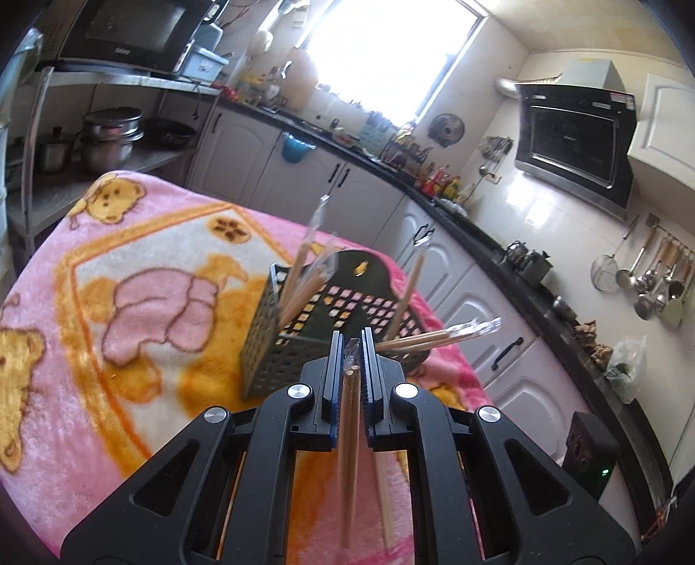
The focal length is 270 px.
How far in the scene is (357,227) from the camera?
1654mm

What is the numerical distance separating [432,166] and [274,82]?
1.332 meters

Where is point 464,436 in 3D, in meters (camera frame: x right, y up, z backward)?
(0.035, -0.047, -0.063)

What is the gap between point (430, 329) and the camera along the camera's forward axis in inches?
22.19

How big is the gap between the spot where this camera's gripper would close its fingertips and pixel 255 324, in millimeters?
149

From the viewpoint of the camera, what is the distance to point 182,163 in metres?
1.233

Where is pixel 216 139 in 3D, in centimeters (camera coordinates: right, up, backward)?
(-73.8, 77.9, -123.9)

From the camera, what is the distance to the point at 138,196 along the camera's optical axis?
15.07 inches

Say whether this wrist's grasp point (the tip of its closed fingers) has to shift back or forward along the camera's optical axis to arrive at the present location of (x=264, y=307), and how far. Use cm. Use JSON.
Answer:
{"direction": "forward", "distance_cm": 9.7}

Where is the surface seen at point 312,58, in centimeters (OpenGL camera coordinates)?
(-25.1, 158.6, -145.1)

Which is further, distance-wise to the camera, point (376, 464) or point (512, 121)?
point (512, 121)

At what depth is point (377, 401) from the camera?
0.078 meters

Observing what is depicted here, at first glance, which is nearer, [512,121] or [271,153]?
[271,153]

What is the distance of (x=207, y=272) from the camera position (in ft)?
1.149

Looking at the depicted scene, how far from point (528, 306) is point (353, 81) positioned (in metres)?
1.969

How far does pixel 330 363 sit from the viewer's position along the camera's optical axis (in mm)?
96

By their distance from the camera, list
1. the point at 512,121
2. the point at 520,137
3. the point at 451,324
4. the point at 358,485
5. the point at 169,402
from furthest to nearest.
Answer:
1. the point at 512,121
2. the point at 520,137
3. the point at 451,324
4. the point at 358,485
5. the point at 169,402

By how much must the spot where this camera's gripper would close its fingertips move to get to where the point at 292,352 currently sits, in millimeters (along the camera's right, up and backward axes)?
(-45, -27, -81)

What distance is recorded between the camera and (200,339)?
0.862ft

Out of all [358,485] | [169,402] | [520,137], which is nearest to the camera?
[169,402]

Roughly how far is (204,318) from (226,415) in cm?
26.0

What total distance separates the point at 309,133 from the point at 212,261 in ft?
3.897

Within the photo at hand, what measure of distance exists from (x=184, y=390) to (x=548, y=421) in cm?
72.2

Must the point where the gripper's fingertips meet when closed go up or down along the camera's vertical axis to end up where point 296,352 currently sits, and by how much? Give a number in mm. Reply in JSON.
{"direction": "down", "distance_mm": 27}

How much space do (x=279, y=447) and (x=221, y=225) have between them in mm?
490

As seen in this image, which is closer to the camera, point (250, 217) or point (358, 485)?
point (358, 485)

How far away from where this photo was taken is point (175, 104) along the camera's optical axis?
1067mm
